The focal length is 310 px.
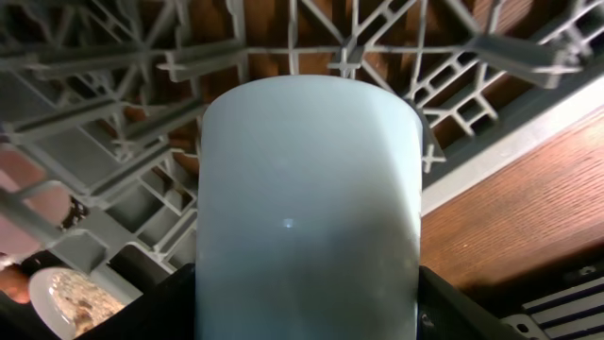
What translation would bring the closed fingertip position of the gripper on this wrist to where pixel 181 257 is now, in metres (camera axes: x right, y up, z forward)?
(-0.100, -0.040, 0.164)

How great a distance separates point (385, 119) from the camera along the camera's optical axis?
0.078 m

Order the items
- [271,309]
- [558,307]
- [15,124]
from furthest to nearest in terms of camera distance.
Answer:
[558,307] → [15,124] → [271,309]

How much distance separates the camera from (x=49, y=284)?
38.7cm

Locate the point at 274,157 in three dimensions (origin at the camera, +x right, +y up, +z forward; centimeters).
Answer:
(-0.6, 0.3, 7.1)

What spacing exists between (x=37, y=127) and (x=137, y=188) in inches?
3.74

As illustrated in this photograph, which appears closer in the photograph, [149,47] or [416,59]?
[416,59]

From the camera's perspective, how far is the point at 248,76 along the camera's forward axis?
0.212m

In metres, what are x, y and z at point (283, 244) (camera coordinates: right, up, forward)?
(-0.003, -0.017, 0.068)

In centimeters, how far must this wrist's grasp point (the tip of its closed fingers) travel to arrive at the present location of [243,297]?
3.0

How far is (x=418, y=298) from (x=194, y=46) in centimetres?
20.3

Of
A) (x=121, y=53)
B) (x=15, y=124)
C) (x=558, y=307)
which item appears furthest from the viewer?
(x=558, y=307)

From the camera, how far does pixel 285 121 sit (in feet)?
0.236

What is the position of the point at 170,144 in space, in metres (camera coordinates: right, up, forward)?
(-0.107, 0.021, 0.252)

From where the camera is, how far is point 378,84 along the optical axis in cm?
19.6

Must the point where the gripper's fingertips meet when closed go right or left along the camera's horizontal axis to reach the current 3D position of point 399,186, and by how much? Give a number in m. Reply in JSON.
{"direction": "right", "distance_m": 0.026}

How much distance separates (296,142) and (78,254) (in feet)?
0.704

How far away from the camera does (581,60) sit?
170 mm

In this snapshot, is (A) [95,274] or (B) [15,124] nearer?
(B) [15,124]

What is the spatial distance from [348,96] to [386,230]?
0.110 feet

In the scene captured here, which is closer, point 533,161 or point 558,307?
point 533,161

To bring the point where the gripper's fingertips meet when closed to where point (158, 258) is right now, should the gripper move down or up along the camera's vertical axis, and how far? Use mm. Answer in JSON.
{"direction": "down", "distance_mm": 36}

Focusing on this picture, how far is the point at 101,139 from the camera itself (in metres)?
0.263

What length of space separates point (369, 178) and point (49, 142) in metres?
0.265

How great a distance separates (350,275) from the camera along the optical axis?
68mm

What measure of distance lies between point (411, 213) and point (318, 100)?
0.039 meters

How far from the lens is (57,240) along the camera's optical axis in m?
0.202
